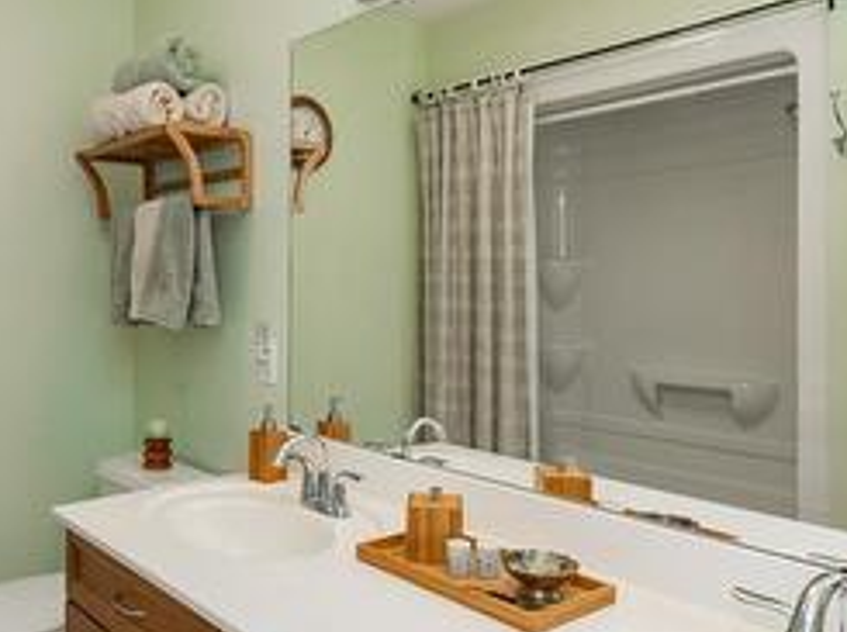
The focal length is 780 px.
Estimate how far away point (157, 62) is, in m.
2.082
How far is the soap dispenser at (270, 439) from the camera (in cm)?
183.0
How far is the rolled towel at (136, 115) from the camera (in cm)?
201.4
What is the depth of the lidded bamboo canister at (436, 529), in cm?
127.1
